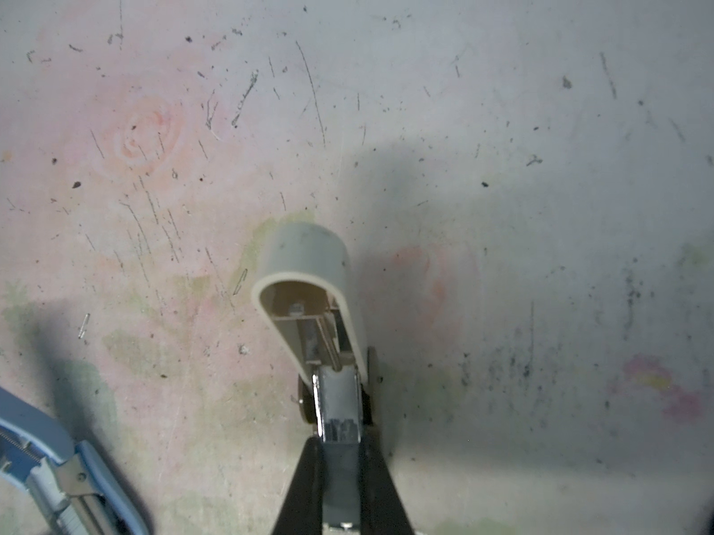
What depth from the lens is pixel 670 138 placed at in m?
0.125

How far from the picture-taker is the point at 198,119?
0.147 meters

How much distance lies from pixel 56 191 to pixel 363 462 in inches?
7.81

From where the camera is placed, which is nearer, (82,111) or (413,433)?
(413,433)

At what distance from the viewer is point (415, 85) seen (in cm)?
13.7

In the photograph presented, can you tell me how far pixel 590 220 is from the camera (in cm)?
12.4

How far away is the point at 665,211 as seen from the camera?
0.122 meters

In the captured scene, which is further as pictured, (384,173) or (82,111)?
(82,111)

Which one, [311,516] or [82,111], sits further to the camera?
[82,111]

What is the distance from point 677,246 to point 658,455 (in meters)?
0.072

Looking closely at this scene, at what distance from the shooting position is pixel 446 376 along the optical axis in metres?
0.123

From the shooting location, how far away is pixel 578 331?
0.120 meters

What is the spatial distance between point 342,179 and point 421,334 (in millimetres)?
72

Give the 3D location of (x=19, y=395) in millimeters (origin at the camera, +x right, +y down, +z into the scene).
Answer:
(-176, 62, 143)

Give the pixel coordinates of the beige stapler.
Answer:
(309, 259)

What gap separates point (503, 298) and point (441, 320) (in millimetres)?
25

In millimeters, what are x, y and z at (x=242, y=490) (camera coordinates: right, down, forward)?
(-51, 92, 126)

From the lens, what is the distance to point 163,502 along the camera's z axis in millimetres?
129
